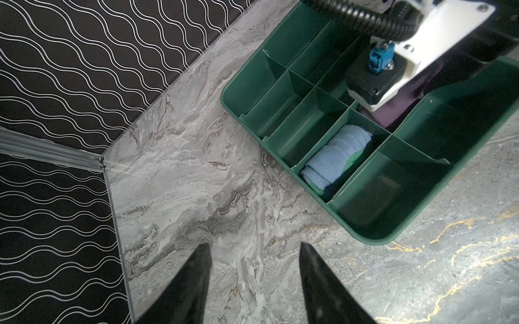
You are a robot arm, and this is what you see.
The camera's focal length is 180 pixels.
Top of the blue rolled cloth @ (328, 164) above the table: 6.5 cm.
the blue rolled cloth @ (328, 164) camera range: 23.9 cm.
